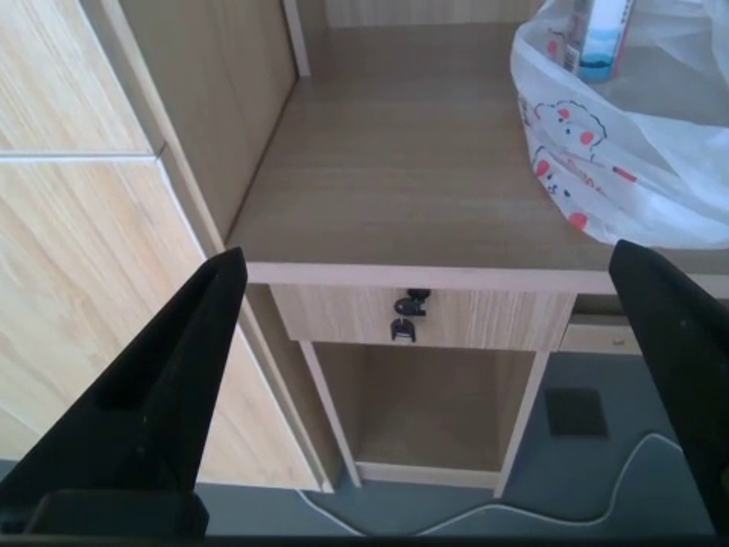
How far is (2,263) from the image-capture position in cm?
48.8

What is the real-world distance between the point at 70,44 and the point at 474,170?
1.151 ft

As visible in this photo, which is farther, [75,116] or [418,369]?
[418,369]

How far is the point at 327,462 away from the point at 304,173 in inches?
22.18

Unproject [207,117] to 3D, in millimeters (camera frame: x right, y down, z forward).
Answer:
(-132, -131, 425)

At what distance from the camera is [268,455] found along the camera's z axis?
794 mm

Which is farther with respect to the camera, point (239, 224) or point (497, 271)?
point (239, 224)

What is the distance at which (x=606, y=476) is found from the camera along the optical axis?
960 mm

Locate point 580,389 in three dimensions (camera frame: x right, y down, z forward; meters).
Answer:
(0.476, 0.255, 1.070)

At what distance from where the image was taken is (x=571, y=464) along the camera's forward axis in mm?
979

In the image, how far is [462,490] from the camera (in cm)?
96.1

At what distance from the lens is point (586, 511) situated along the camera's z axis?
0.926 m

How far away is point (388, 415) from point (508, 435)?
9.94 inches

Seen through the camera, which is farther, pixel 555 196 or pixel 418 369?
pixel 418 369

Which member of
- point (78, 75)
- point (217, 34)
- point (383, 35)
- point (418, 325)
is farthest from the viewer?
point (383, 35)

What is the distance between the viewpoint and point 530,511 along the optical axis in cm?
93.3

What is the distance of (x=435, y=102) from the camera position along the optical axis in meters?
0.586

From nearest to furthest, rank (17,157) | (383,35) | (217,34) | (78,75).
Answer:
(78,75) → (17,157) → (217,34) → (383,35)

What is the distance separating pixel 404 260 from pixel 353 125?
21.2cm

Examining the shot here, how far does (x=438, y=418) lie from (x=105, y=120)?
0.756 metres

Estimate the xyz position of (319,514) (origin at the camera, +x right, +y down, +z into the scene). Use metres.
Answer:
(-0.084, 0.461, 0.945)

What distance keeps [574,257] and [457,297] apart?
0.361 feet

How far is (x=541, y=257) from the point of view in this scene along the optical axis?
0.423m
